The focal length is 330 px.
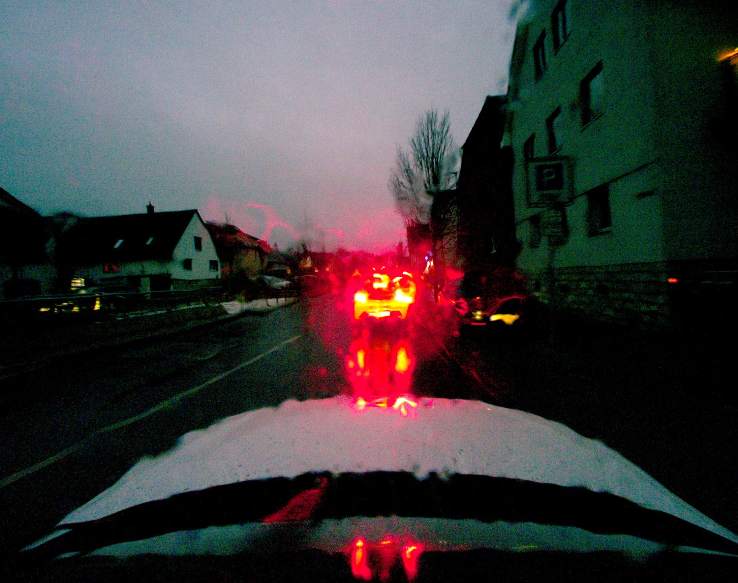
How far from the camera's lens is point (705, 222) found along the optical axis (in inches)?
235

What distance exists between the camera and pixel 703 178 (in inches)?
234

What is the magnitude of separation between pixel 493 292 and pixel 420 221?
264 inches

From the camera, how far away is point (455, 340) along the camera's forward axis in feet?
24.7

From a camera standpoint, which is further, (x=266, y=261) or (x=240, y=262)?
(x=266, y=261)

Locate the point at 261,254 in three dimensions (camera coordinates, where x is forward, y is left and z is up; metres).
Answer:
(62.27, 20.66, 6.89)

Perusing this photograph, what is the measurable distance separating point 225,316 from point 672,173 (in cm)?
1331

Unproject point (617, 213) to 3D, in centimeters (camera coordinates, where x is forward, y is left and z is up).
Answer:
(734, -568, 175)

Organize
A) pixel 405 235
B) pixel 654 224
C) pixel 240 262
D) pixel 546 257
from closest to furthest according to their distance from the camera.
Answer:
pixel 654 224, pixel 546 257, pixel 405 235, pixel 240 262

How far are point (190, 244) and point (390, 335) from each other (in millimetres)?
33155

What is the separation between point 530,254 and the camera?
12.3 metres

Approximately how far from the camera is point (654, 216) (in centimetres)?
626

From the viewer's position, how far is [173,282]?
106 ft

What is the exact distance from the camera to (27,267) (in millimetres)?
21041

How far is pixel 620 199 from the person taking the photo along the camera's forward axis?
7184 millimetres

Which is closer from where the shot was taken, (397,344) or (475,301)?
(475,301)

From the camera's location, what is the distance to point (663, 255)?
612 centimetres

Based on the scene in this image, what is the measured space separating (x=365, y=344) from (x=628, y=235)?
689 cm

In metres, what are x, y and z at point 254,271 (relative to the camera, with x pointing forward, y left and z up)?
(57.07, 20.03, 3.52)

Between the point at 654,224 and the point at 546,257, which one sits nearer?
the point at 654,224

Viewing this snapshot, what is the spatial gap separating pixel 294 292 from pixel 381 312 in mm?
14005

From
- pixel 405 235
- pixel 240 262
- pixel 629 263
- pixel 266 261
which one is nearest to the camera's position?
pixel 629 263

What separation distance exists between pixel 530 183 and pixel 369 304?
17.3ft
